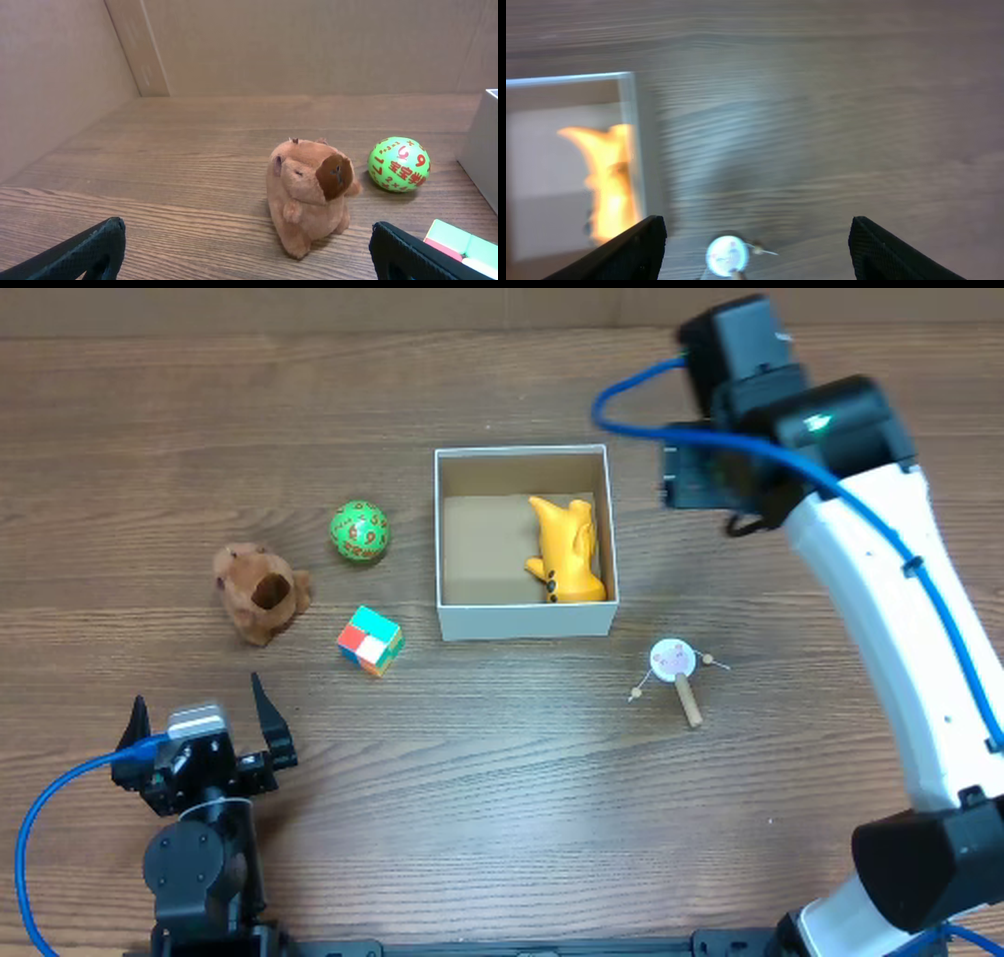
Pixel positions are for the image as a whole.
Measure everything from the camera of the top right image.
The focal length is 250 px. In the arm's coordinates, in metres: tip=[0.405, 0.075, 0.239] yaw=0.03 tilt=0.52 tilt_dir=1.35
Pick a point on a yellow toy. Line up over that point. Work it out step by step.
Yellow toy: at (608, 183)
Where the gripper would land: (728, 178)
Offset right in the picture ≈ -0.126 m
Offset up in the picture ≈ 0.002 m
Picture right, in the arm's axes = (cos(yaw), sin(yaw)) = (cos(0.03), sin(0.03)) = (1.000, 0.030)
Picture up, in the arm's axes = (-sin(yaw), cos(yaw)) = (-0.030, 1.000)
Move = offset right · picture right + offset up · picture up = -0.126 · (1.000, 0.030) + 0.002 · (-0.030, 1.000) = (-0.126, -0.002) m
New position = tip + move = (0.405, 0.075) + (-0.126, -0.002) = (0.279, 0.073) m
Distance to move = √((-0.126)² + (-0.002)²) = 0.126 m
Lined up already (within 0.02 m)? 0.126 ≥ 0.02, so no
